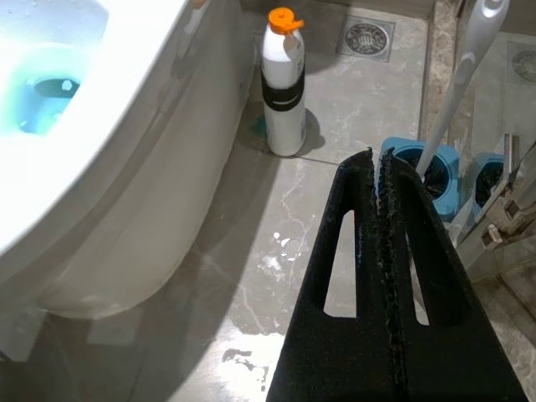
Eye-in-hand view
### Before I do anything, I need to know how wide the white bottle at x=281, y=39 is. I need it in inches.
2.2 in wide.

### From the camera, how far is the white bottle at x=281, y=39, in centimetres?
That's 61.3 cm.

